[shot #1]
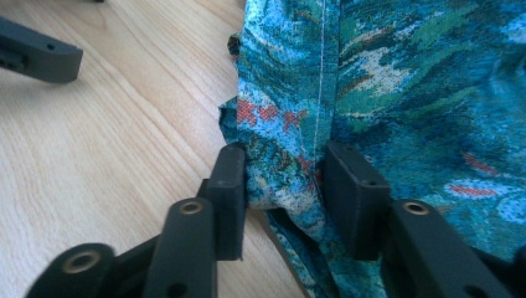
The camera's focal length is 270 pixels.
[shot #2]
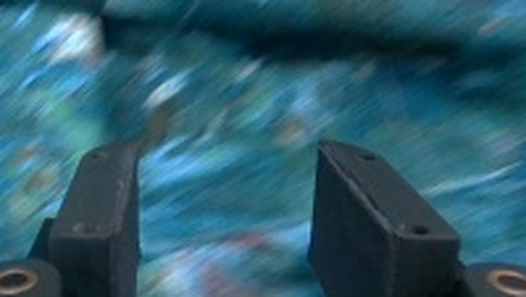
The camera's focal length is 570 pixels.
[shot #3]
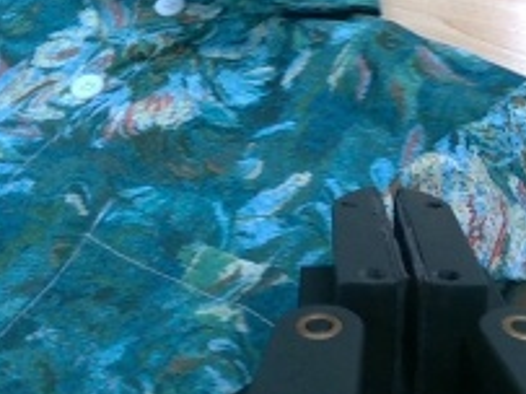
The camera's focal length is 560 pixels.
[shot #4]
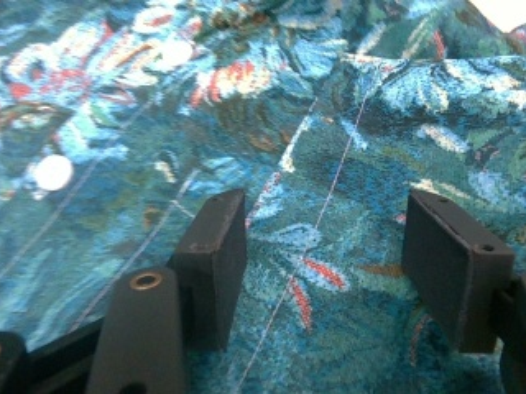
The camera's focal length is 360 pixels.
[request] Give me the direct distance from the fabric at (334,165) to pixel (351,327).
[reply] 5.5 cm
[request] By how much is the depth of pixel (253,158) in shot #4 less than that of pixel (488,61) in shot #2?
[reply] 3.4 cm
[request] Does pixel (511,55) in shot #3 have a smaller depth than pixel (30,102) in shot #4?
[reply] nope
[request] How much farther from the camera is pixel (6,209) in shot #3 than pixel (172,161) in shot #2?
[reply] 4.3 cm
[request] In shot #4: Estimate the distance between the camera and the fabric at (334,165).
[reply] 12.6 cm
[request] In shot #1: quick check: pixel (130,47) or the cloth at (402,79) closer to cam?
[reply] the cloth at (402,79)
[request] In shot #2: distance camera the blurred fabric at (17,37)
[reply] 16.9 cm
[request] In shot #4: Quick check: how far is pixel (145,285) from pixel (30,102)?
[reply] 12.4 cm
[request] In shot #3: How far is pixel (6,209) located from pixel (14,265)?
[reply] 2.0 cm
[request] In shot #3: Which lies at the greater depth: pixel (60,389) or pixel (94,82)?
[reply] pixel (94,82)
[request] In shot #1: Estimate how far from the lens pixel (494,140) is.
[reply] 9.3 cm
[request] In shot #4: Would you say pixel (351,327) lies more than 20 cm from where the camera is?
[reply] nope
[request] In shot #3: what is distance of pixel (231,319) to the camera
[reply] 16.1 cm
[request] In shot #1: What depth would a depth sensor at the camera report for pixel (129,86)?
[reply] 13.7 cm
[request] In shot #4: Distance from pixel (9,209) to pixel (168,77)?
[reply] 7.8 cm
